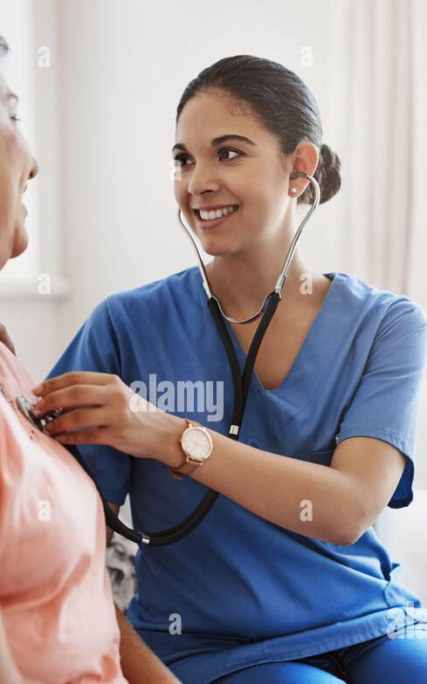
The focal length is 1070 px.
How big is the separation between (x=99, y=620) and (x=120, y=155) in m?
1.99

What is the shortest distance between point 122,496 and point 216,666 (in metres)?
0.25

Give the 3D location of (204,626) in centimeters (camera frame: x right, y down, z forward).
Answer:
(-1, 36, 133)

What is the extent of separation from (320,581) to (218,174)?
0.55 m

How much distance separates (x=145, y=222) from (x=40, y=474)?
1.94m

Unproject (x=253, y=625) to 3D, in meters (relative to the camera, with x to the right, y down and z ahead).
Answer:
(0.05, 0.35, 1.31)

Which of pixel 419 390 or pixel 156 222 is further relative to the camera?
pixel 156 222

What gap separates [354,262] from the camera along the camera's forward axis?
2.63 metres

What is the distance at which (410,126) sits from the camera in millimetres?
2626

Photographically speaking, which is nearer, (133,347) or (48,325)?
(133,347)

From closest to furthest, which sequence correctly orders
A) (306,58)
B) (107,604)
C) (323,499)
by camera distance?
(107,604)
(323,499)
(306,58)

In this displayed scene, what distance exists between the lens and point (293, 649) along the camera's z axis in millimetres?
1301

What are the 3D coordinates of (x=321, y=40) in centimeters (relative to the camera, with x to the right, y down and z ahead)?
(27, -75, 274)

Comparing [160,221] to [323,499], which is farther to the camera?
[160,221]

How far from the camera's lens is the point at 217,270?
1533 mm

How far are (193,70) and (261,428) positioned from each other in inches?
64.3

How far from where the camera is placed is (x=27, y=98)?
8.88ft

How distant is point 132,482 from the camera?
1.39 m

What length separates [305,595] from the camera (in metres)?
1.33

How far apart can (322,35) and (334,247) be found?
1.76ft

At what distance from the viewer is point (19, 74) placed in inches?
106

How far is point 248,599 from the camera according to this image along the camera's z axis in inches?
51.7

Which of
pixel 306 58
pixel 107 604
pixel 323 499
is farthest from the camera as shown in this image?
pixel 306 58
